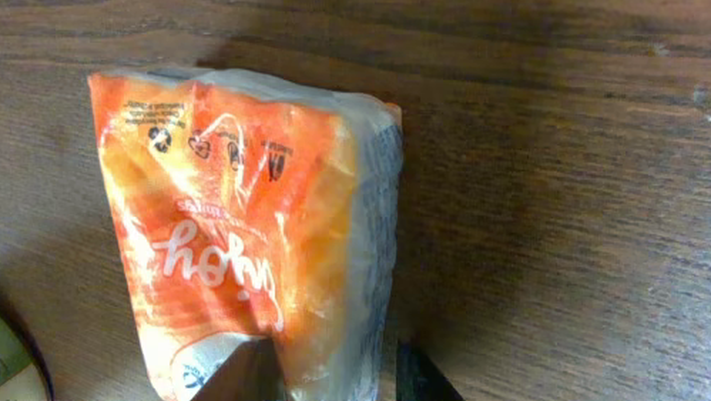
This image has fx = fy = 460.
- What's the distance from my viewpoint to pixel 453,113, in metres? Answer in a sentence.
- Pixel 453,113 sits 0.080 metres from the camera.
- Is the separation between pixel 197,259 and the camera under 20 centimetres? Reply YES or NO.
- YES.
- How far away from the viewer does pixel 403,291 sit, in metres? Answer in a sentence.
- From the lens, pixel 403,291 is about 0.095 metres away.
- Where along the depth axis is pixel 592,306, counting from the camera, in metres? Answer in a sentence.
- Pixel 592,306 has a depth from the camera of 0.081 metres.
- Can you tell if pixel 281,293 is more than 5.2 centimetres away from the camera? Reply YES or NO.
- YES.
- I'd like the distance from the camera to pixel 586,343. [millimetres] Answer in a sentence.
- The depth of pixel 586,343 is 83 millimetres.
